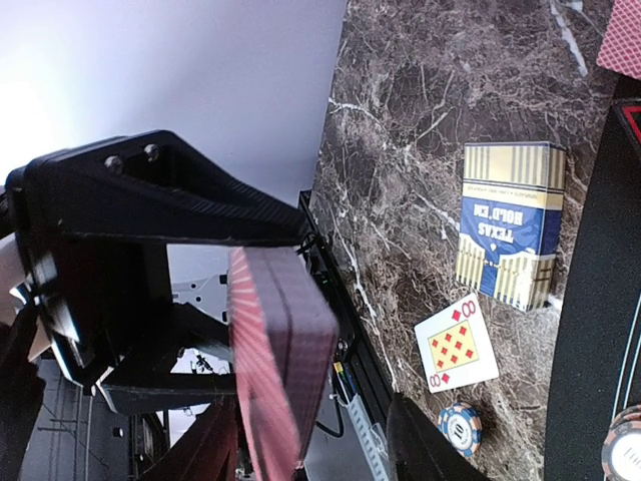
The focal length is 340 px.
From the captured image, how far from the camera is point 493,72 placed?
18.7 centimetres

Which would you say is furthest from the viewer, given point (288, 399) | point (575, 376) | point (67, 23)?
point (67, 23)

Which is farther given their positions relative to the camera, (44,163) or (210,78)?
(210,78)

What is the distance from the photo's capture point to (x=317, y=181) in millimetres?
533

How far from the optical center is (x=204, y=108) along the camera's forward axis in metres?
0.477

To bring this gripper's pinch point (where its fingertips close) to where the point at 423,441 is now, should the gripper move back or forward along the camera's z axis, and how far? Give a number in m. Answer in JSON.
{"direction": "back", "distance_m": 0.028}

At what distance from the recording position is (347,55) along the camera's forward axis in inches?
15.80

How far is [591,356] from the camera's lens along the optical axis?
12.8 cm

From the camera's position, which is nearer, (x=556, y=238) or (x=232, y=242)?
(x=232, y=242)

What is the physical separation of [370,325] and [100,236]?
33.2 cm

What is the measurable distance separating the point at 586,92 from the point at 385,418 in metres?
0.179

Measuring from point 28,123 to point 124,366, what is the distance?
513 millimetres

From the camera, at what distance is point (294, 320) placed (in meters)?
0.069

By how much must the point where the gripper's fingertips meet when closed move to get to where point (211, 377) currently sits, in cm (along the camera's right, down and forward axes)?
(-4.1, 0.3, 3.4)

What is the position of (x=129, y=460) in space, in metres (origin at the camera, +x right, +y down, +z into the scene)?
(-2.618, 3.156, 3.767)

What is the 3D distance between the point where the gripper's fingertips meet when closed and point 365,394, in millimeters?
332

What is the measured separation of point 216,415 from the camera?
77 mm

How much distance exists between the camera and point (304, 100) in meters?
0.510

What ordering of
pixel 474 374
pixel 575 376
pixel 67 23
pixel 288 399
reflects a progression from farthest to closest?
1. pixel 67 23
2. pixel 474 374
3. pixel 575 376
4. pixel 288 399

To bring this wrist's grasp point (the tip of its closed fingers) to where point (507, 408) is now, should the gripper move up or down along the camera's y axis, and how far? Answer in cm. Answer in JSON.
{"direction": "down", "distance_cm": 5.8}

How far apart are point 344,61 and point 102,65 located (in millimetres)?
345

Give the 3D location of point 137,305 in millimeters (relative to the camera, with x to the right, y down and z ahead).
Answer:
(-81, 30, 144)

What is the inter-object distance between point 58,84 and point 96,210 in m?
0.485

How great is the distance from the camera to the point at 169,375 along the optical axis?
0.412 ft

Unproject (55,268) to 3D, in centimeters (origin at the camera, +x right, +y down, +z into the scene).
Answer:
(-8.3, 0.9, 9.0)

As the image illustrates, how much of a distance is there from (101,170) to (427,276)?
253 mm
